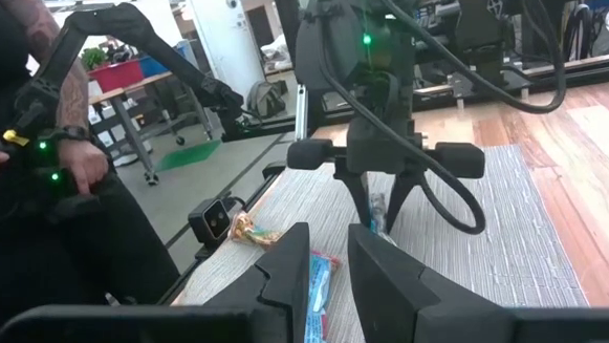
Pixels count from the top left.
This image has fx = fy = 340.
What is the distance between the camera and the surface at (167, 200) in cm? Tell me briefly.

262.1 centimetres or so.

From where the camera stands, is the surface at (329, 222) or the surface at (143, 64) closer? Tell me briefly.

Closer: the surface at (329, 222)

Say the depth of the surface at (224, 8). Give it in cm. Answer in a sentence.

It's about 361.0 centimetres away.

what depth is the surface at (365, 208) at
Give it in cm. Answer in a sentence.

It's 36.6 centimetres away.

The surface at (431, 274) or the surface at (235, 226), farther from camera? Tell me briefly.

the surface at (235, 226)

